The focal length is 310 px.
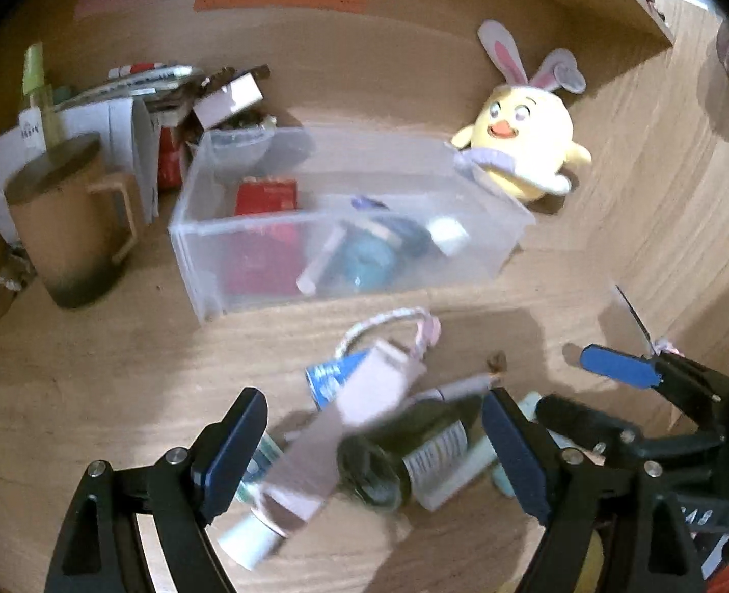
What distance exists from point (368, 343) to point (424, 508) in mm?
111

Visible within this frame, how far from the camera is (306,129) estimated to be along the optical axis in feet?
0.87

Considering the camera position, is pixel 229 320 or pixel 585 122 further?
pixel 585 122

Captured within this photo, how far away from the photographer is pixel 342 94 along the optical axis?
359 millimetres

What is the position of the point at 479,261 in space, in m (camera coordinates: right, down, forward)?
(0.096, -0.030, 0.249)

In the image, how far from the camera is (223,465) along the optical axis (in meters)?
0.07

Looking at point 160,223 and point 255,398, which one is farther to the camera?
point 160,223

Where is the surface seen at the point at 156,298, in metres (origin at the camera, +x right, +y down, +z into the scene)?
(-0.158, 0.000, 0.199)

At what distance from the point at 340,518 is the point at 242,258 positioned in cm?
15.0

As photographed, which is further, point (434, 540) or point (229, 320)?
point (229, 320)

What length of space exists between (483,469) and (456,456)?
48mm

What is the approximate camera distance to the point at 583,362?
0.556ft

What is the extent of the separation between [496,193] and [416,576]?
0.965 feet

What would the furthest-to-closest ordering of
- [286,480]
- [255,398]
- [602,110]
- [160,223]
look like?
[602,110]
[160,223]
[286,480]
[255,398]

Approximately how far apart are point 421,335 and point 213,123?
0.977 ft

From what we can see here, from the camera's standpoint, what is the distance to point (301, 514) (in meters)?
0.12

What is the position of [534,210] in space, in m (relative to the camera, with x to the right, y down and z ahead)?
(0.260, -0.135, 0.418)

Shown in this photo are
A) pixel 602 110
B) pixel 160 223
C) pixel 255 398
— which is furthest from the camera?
pixel 602 110

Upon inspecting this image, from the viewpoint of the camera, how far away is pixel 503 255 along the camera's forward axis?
0.829ft

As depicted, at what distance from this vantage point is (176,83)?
0.19m

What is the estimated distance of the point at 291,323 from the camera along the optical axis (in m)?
0.21

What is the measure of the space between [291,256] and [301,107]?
29.0 centimetres

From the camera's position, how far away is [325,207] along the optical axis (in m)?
0.31
